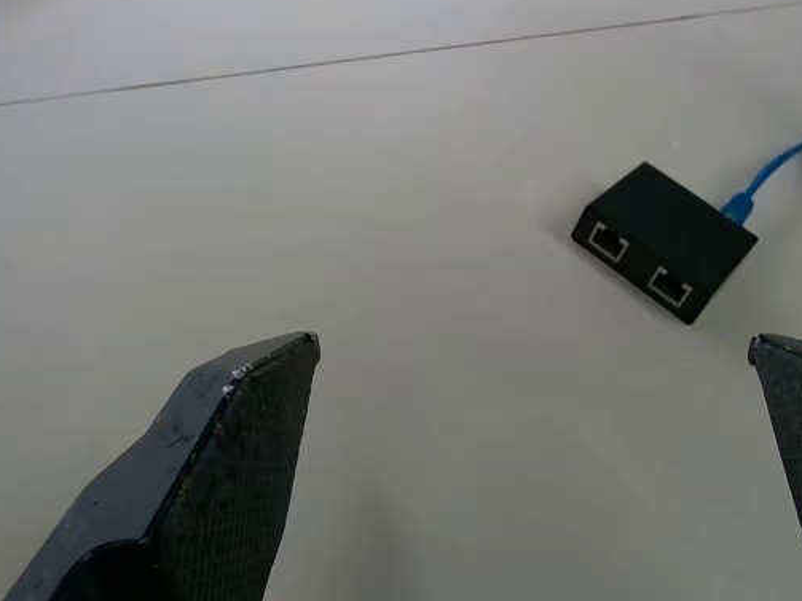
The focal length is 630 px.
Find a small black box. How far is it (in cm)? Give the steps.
Position in the image: (648, 227)
Opposite edges: (605, 193), (722, 281)
Size in pixels = √((722 − 605)² + (281 − 193)²) = 146 px
Physical size ≈ 5.2 cm
Distance from the camera = focal length × physical size ÷ size in pixels = 630 × 5.2 ÷ 146 = 22.4 cm
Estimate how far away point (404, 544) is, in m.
0.116
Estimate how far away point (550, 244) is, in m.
0.232
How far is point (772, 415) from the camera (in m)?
0.095
